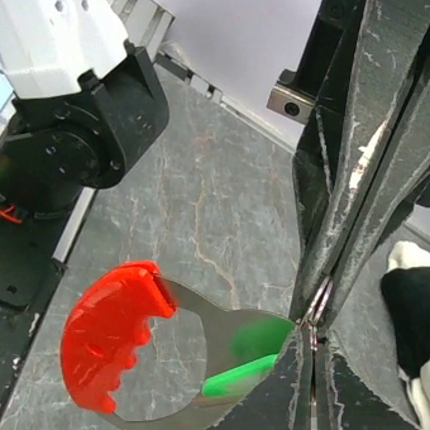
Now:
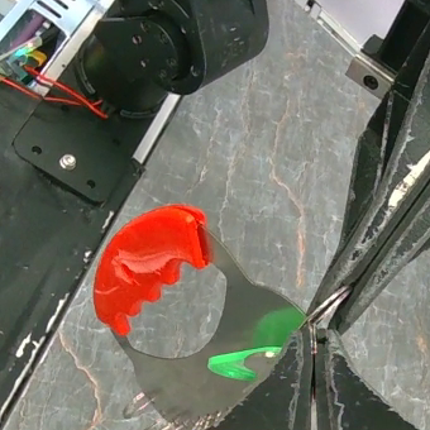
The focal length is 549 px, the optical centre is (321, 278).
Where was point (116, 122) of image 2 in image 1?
[31, 225]
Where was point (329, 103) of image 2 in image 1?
[243, 177]
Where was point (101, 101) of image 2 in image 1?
[13, 207]
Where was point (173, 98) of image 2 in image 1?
[88, 193]
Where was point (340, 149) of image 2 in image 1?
[261, 219]
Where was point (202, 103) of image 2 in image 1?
[118, 195]
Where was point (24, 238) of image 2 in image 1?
out of view
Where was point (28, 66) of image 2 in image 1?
out of view
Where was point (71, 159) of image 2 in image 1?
out of view
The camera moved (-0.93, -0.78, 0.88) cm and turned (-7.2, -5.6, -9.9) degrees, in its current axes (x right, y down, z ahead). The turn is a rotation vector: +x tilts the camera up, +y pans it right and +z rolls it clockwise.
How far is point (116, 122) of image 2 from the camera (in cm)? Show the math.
Same point in image 1: (31, 225)
Lens distortion: small
Corrected for the turn = (31, 225) rotated by (7.2, 5.6, 9.9) degrees = (109, 114)
Parallax in y = 114 - 122 = -8 px, too small to triangulate
Depth by eye ~ 40.8 cm
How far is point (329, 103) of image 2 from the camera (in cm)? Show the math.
Same point in image 1: (243, 177)
Lens distortion: small
Corrected for the turn = (243, 177) rotated by (7.2, 5.6, 9.9) degrees = (320, 97)
Parallax in x = 320 - 329 = -9 px, too small to triangulate
Depth by eye ~ 57.6 cm
